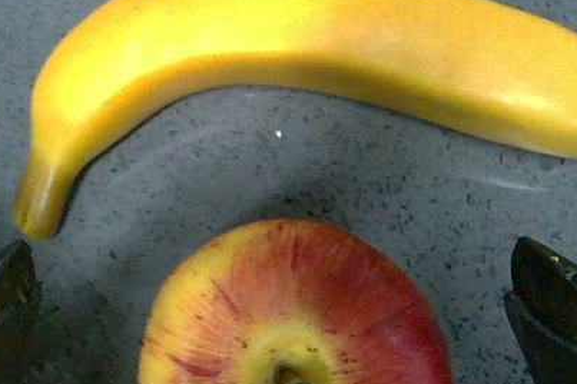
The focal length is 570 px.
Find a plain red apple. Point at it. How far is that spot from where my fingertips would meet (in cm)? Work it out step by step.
Where the fingertips would meet: pixel (260, 247), depth ≈ 10.2 cm
Plain red apple: pixel (294, 348), depth ≈ 11.0 cm
Ahead = object depth − fingertip depth = 11.0 − 10.2 = 0.8 cm
Right of the fingertips ≈ 0.7 cm
Down from the fingertips ≈ 2.1 cm
Total distance = √(ahead² + right² + down²) = √(0.8² + 0.7² + 2.1²) = 2.4 cm
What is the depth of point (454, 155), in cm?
17.7
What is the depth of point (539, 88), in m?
0.148
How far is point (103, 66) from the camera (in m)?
0.182
